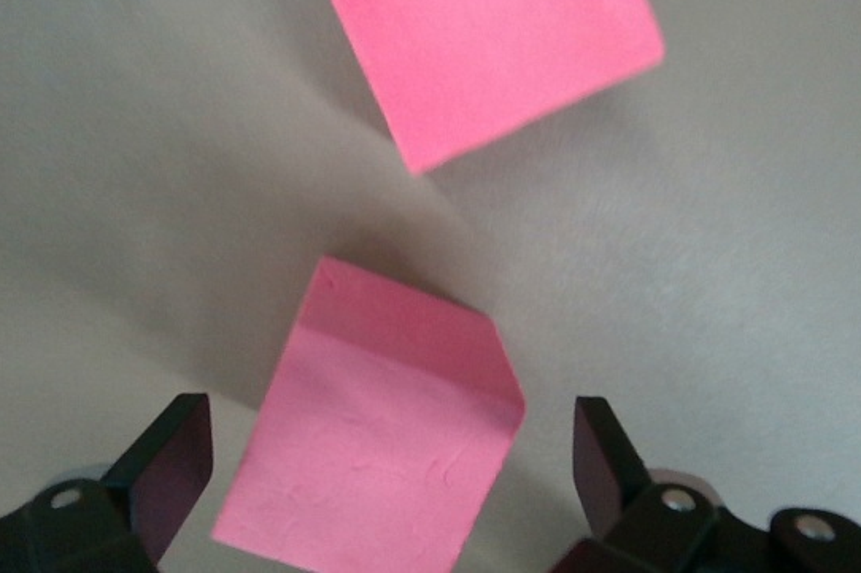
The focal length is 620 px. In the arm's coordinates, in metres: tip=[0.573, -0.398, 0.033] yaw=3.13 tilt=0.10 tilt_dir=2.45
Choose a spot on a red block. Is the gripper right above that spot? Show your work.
Red block: at (380, 448)
Going straight down, the gripper lands at: (392, 431)
Gap right in the picture ≈ -0.003 m
Gap up in the picture ≈ 0.006 m (measured parallel to the ground, though from here the point appears below the landing spot)
Picture right, in the arm's axes = (cos(yaw), sin(yaw)) = (cos(3.13), sin(3.13)) = (-1.000, 0.012)
Picture up, in the arm's axes = (-sin(yaw), cos(yaw)) = (-0.012, -1.000)
Move = gap right * picture right + gap up * picture up = -0.003 * (-1.000, 0.012) + 0.006 * (-0.012, -1.000) = (0.003, -0.006) m
Target = tip + move = (0.573, -0.398) + (0.003, -0.006) = (0.576, -0.404) m
Length of the move = sqrt(0.003^2 + (-0.006)^2) = 0.007 m
Lined up (within 0.02 m)? 0.007 < 0.02, so yes
